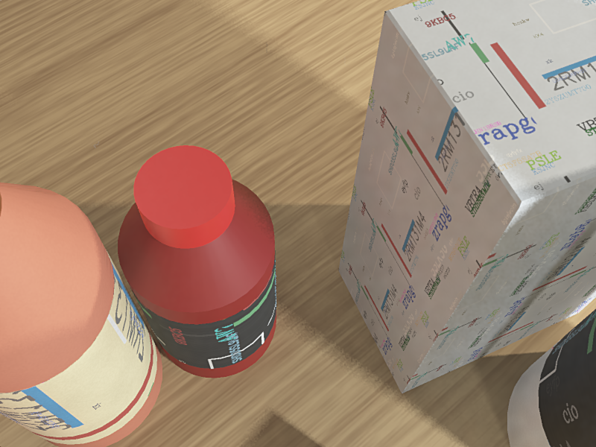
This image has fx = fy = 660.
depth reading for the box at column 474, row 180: 160 mm.
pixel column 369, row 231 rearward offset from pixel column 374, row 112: 47 mm.
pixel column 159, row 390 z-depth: 287 mm.
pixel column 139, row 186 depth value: 202 mm.
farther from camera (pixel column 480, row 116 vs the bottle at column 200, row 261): The bottle at column 200, row 261.
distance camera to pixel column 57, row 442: 262 mm.
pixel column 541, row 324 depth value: 291 mm.
